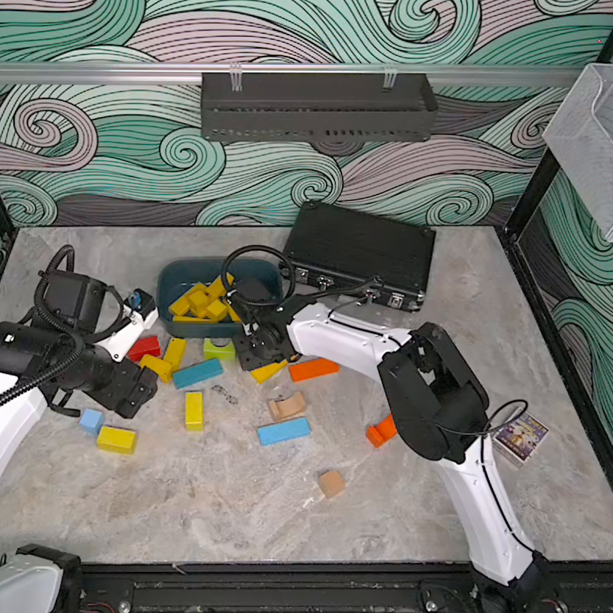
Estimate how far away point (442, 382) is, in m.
0.613
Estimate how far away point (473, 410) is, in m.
0.592
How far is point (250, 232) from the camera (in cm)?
124.0
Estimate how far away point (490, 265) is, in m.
1.180
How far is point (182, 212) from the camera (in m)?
1.246
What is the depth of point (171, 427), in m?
0.930
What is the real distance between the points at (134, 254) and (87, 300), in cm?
60.0
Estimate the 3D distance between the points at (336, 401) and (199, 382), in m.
0.250
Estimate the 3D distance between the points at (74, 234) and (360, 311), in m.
0.664
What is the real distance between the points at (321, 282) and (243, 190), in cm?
28.3
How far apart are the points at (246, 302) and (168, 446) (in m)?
0.295
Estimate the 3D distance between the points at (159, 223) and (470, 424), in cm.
85.2
